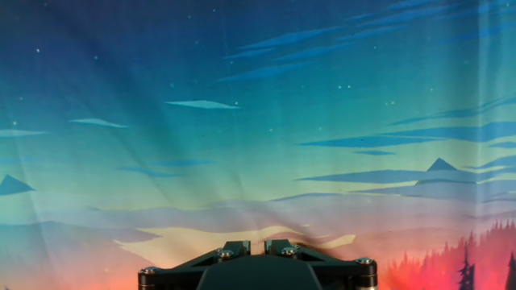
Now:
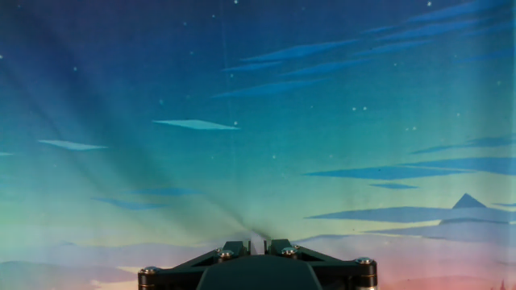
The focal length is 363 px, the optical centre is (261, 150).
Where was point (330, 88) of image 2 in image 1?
[317, 69]
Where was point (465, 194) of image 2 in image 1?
[438, 158]
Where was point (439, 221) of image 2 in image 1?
[415, 181]
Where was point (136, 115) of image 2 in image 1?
[152, 98]
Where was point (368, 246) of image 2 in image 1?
[353, 204]
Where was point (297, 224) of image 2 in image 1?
[292, 187]
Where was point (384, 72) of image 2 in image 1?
[365, 54]
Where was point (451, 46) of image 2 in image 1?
[424, 29]
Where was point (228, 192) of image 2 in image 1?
[232, 161]
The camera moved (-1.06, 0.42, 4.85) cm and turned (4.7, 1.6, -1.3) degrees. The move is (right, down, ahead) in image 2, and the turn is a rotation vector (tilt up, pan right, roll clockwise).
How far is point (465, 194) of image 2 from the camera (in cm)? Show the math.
Match in image 1: (438, 158)
Lens distortion: small
With the camera's turn undone = (438, 158) rotated by (-4.7, -1.6, 1.3) degrees = (426, 191)
Parallax in x = 426 - 465 = -39 px
Pixels from centre = 426 - 261 = 165 px
Depth = (focal length * move right - pixels from centre * move ahead) / parallax = (363 * (-1.06) - 165 * 4.85) / (-39) = (-384.78 - 800.25) / (-39) = -1185.03 / (-39) = 30.4 cm
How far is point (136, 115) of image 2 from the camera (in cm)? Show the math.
Match in image 1: (152, 98)
Lens distortion: small
With the camera's turn undone = (152, 98) rotated by (-4.7, -1.6, 1.3) degrees = (143, 125)
Parallax in y = 125 - 115 = 10 px
Pixels from centre = 125 - 150 = -25 px
Depth = (focal length * move down - pixels from centre * move ahead) / parallax = (363 * 0.42 - (-25) * 4.85) / 10 = (152.46 - (-121.25)) / 10 = 273.71 / 10 = 27.4 cm
